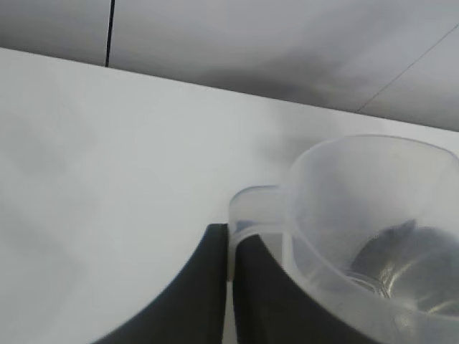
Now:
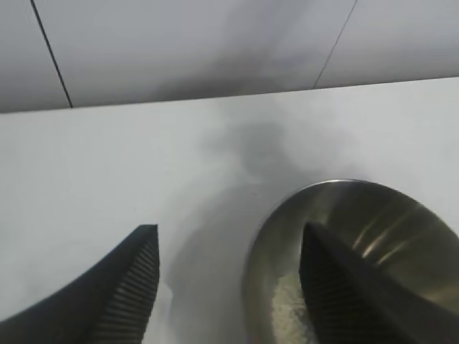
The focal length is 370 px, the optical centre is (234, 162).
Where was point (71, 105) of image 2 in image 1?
[106, 64]
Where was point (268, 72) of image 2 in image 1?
[322, 85]
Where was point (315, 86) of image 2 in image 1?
[357, 111]
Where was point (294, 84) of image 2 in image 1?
[339, 103]
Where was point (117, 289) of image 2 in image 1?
on the gripper
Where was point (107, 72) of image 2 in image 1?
[162, 38]
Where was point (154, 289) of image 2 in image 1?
on the gripper
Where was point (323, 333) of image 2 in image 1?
on the gripper
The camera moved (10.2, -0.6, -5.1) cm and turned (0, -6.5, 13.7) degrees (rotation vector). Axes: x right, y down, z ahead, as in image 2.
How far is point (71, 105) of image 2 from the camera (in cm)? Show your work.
In image 1: (106, 64)
Lens distortion: small
Without the rotation = (106, 64) rotated by (0, 6.5, -13.7) degrees = (132, 94)
Shift in x = 132 - 71 = 61 px
Pixels from centre = 132 - 234 = -102 px
Depth = (focal length * move right - pixels from centre * move ahead) / shift = (370 * 10.2 - (-102) * (-5.1)) / 61 = (3774 - 520.2) / 61 = 3253.8 / 61 = 53.3 cm
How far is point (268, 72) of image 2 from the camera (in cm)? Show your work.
In image 1: (322, 85)
Lens distortion: small
Without the rotation = (322, 85) rotated by (0, 6.5, -13.7) degrees = (346, 58)
Shift in x = 346 - 268 = 78 px
Pixels from centre = 346 - 234 = 112 px
Depth = (focal length * move right - pixels from centre * move ahead) / shift = (370 * 10.2 - 112 * (-5.1)) / 78 = (3774 - (-571.2)) / 78 = 4345.2 / 78 = 55.7 cm
